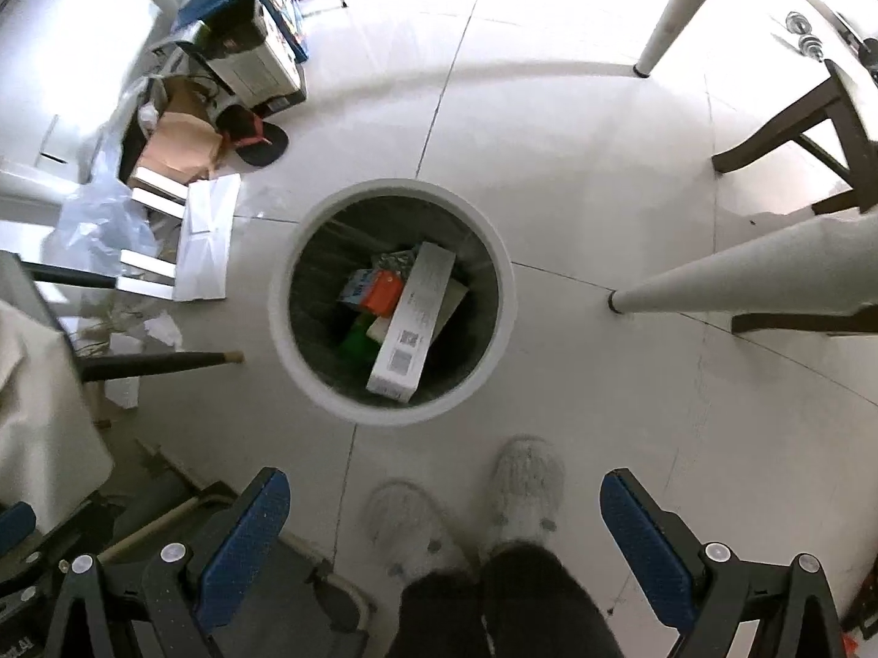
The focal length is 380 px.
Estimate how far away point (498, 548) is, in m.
0.56
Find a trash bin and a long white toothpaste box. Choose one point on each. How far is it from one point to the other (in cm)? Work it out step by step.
Trash bin: at (373, 217), depth ≈ 41.7 cm
Long white toothpaste box: at (397, 369), depth ≈ 38.3 cm
Offset across the image ≈ 18.1 cm
Depth offset = 41.7 − 38.3 = 3.4 cm
Total distance = √(offset across the image² + depth offset²) = √(18.1² + 3.4²) = 18.4 cm
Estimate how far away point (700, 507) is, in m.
0.61
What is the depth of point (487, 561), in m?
0.55
